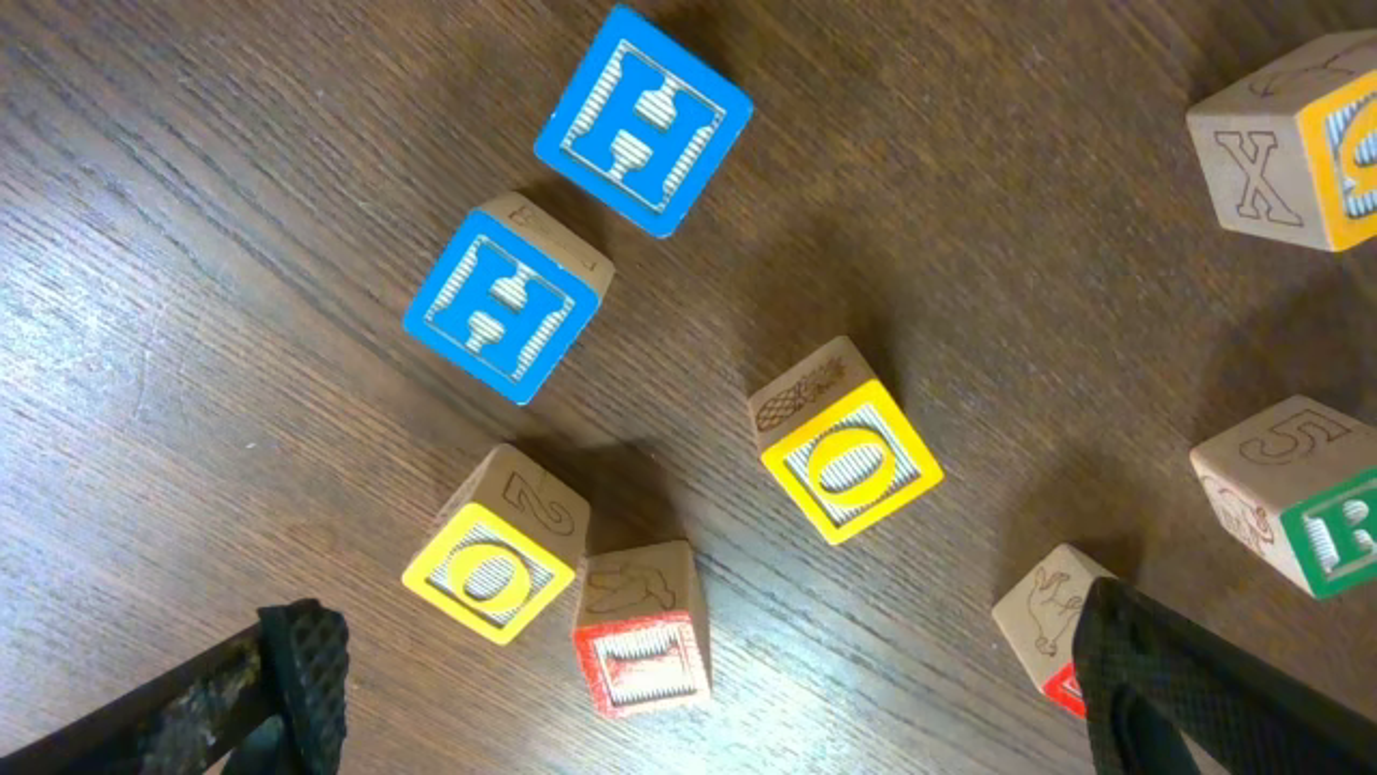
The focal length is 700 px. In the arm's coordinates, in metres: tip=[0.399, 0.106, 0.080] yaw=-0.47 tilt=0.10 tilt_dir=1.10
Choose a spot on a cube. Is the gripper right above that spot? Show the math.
Cube: at (495, 567)
Going straight down, the gripper lands at: (686, 401)
Offset right in the picture ≈ -0.043 m
Offset up in the picture ≈ -0.030 m
Picture right, in the arm's axes = (cos(yaw), sin(yaw)) = (cos(-0.47), sin(-0.47)) = (0.892, -0.453)
Picture up, in the arm's axes = (-sin(yaw), cos(yaw)) = (0.453, 0.892)
Move = offset right × picture right + offset up × picture up = -0.043 × (0.892, -0.453) + (-0.030) × (0.453, 0.892) = (-0.052, -0.007) m
Goal = tip + move = (0.399, 0.106) + (-0.052, -0.007) = (0.347, 0.099) m
Length of the move = √((-0.052)² + (-0.007)²) = 0.052 m
Lined up (within 0.02 m)? 0.052 ≥ 0.02, so no
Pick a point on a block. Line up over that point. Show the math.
Block: at (652, 115)
Going straight down, the gripper lands at: (686, 401)
Offset right in the picture ≈ -0.006 m
Offset up in the picture ≈ 0.067 m
Picture right, in the arm's axes = (cos(yaw), sin(yaw)) = (cos(-0.47), sin(-0.47)) = (0.892, -0.453)
Picture up, in the arm's axes = (-sin(yaw), cos(yaw)) = (0.453, 0.892)
Move = offset right × picture right + offset up × picture up = -0.006 × (0.892, -0.453) + 0.067 × (0.453, 0.892) = (0.025, 0.062) m
Goal = tip + move = (0.399, 0.106) + (0.025, 0.062) = (0.424, 0.168) m
Length of the move = √(0.025² + 0.062²) = 0.067 m
Already lined up (within 0.02 m)? 0.067 ≥ 0.02, so no
